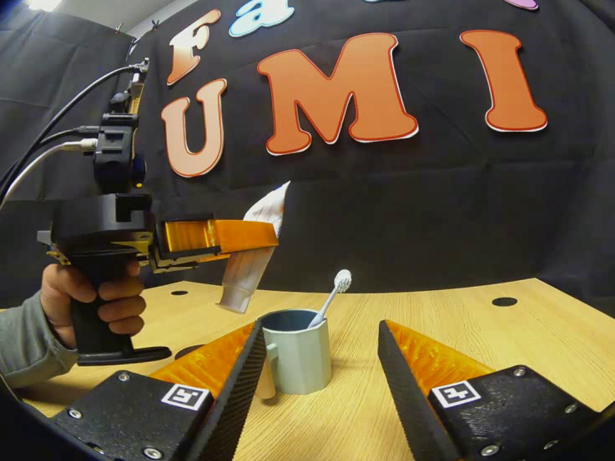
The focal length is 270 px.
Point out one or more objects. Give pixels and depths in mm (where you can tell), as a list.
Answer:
- wooden desktop [531, 345]
- pale blue cup [297, 358]: 256 mm
- toothpaste tube [254, 253]
- white toothbrush [340, 287]

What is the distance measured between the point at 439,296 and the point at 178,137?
90.3 cm

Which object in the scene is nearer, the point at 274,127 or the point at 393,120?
the point at 393,120

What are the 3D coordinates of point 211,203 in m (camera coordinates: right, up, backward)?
(-0.289, 0.087, -0.764)

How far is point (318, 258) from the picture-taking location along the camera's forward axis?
0.68 metres

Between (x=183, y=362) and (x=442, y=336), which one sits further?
(x=442, y=336)

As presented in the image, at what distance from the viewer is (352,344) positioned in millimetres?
374

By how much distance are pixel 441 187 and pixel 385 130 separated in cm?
18.9

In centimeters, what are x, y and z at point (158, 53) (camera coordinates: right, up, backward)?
(-62.5, 79.8, -72.8)

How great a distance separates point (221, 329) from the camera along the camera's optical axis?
45.5 cm

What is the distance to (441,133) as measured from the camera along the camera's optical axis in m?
0.49

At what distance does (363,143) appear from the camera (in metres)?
0.56

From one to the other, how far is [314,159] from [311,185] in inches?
2.81

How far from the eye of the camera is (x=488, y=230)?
0.50 meters

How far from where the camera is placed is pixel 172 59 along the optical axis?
2.313 ft

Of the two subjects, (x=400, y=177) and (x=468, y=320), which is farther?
(x=400, y=177)

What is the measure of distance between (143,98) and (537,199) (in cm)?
132.9

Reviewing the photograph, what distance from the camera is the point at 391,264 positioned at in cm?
61.4
